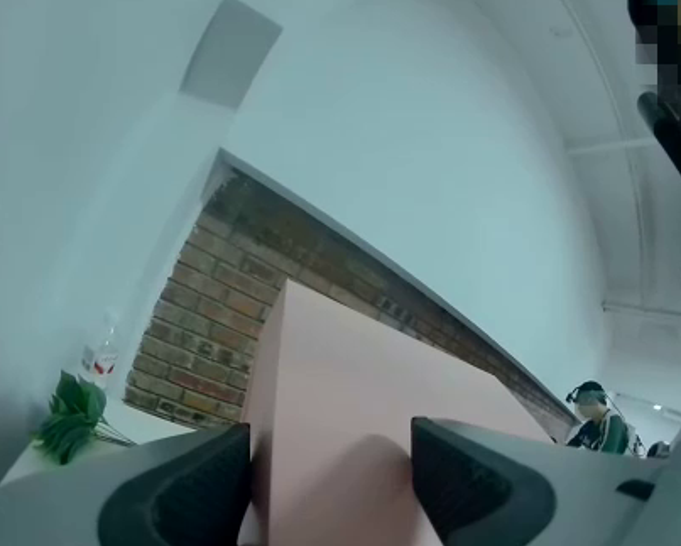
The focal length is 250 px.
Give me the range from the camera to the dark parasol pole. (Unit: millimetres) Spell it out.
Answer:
no dark parasol pole in view
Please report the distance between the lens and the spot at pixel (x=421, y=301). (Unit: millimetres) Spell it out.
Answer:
one thousand one hundred millimetres
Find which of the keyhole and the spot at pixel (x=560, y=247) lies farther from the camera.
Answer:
no keyhole in this image
